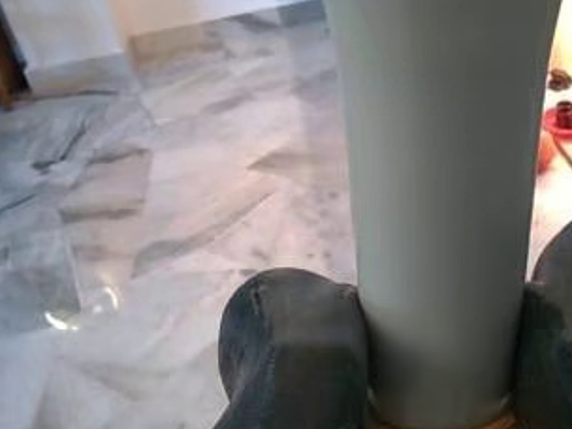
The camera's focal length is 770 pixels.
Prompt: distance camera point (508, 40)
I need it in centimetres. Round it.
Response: Maybe 7 cm.

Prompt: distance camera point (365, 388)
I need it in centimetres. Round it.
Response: Maybe 8 cm.

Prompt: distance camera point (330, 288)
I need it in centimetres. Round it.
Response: Maybe 10 cm.

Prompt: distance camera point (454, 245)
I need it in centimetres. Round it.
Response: Maybe 8 cm.

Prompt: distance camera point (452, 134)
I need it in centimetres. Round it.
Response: Maybe 7 cm.

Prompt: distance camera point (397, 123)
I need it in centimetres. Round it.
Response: Maybe 8 cm.

